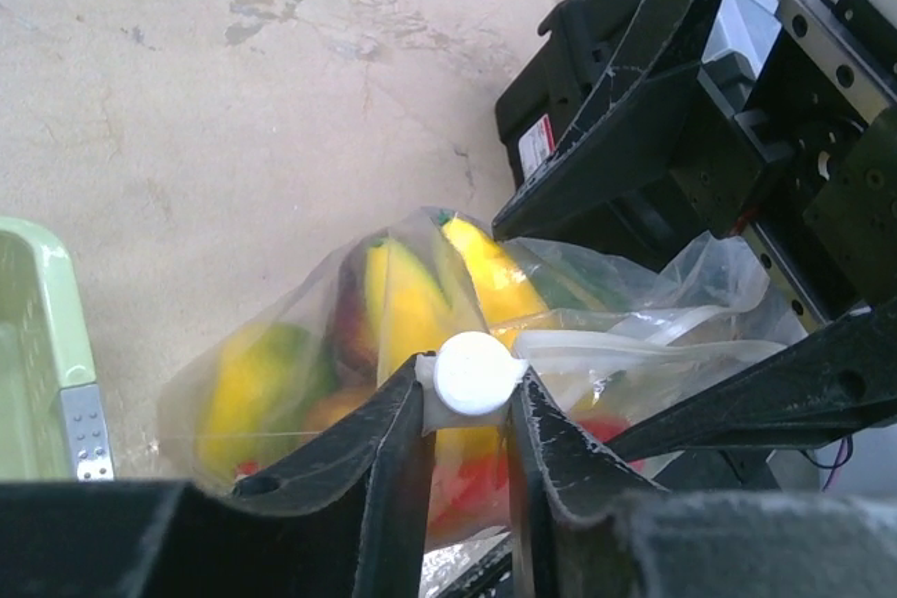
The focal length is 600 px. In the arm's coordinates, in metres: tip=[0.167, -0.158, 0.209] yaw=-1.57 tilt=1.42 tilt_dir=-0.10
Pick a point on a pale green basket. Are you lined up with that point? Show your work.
Pale green basket: pixel (4, 394)
Where the gripper would land, going straight down: (254, 495)
Gap right in the image ≈ -0.111 m
Gap up in the image ≈ 0.027 m
Image right, in the arm's axes = (cos(yaw), sin(yaw)) = (cos(-1.57), sin(-1.57)) = (0.001, -1.000)
Image up, in the arm's axes = (-sin(yaw), cos(yaw)) = (1.000, 0.001)
Move = gap right * image right + gap up * image up = -0.111 * (0.001, -1.000) + 0.027 * (1.000, 0.001) = (0.027, 0.111) m
New position = tip + move = (0.167, -0.158) + (0.027, 0.111) = (0.194, -0.047) m
Length of the move = sqrt(0.027^2 + 0.111^2) = 0.114 m
Lined up (within 0.02 m)? 0.114 >= 0.02, so no
